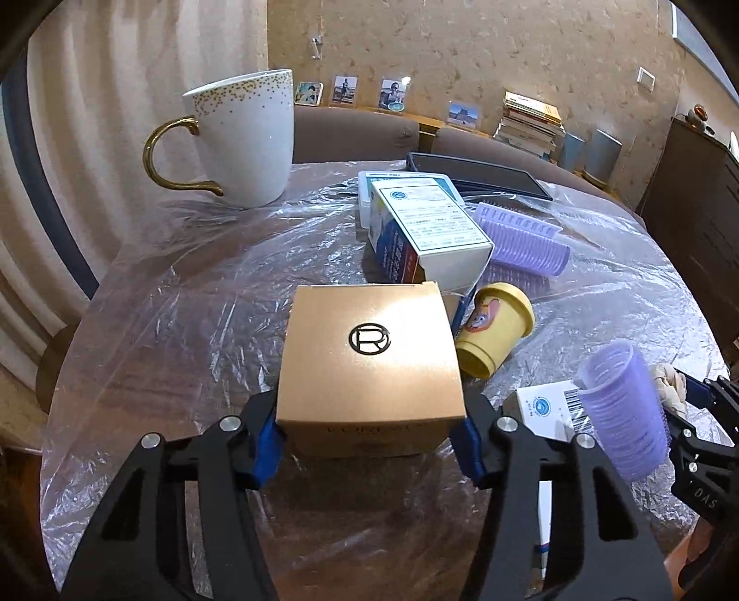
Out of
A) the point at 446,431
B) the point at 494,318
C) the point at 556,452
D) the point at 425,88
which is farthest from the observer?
the point at 425,88

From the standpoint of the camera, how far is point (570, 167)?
0.847 m

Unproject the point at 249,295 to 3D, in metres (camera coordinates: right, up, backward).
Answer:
(-0.070, 0.004, -0.159)

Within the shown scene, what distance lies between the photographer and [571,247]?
20.9 centimetres

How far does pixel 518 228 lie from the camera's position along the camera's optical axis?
0.160m

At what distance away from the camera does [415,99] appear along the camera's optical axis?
1.015 m

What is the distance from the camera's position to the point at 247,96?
0.446ft

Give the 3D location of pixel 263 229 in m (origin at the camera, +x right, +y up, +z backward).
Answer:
(-0.078, 0.056, -0.199)

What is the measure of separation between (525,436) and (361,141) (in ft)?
3.809

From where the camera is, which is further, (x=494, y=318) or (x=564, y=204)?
(x=564, y=204)

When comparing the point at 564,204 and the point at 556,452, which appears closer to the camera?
the point at 556,452

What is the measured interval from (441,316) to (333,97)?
4.708ft

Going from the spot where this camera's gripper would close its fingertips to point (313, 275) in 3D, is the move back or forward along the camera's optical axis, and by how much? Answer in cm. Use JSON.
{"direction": "forward", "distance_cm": 4.0}

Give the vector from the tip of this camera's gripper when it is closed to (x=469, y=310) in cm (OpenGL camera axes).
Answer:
(5.7, 3.1, -1.7)

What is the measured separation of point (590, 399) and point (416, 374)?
0.080 metres

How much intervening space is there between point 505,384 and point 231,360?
14.1 cm

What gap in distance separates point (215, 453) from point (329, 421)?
0.035 metres

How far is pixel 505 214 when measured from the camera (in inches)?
6.57

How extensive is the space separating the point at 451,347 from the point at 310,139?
49.47 inches

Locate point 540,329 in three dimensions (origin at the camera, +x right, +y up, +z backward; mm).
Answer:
(107, -16, -151)

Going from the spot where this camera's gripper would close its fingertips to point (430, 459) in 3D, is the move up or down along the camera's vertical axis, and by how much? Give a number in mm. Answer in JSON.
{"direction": "down", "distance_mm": 32}

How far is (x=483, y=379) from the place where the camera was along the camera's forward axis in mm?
131

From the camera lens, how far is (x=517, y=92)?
2.646ft

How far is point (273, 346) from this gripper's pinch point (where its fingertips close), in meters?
0.050

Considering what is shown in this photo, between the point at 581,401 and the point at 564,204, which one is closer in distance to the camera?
the point at 581,401

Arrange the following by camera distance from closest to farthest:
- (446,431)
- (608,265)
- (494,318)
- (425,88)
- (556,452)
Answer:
1. (556,452)
2. (446,431)
3. (494,318)
4. (608,265)
5. (425,88)

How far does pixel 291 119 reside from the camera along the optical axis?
0.188 metres
